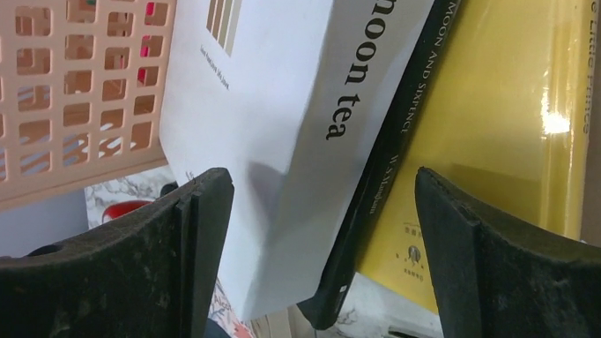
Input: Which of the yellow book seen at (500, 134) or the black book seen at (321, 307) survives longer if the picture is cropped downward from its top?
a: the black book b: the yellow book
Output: a
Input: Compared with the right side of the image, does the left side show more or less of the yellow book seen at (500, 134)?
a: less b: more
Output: a
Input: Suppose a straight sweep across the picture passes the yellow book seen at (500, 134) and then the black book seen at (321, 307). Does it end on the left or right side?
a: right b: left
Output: b
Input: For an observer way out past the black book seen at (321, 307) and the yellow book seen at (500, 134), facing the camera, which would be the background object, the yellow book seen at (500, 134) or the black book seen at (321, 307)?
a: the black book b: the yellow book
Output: b
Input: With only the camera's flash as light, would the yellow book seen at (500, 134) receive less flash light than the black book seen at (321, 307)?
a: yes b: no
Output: b
